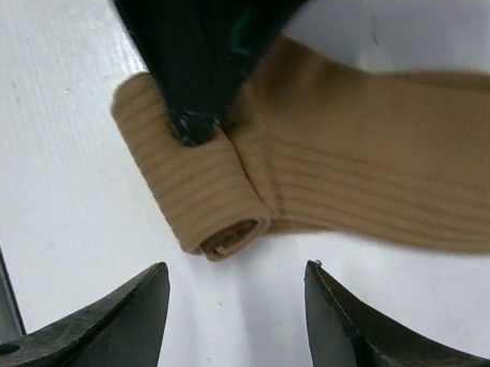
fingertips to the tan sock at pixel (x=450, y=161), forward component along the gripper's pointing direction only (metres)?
0.065 metres
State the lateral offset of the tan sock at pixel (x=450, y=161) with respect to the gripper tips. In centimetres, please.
9.8 centimetres right
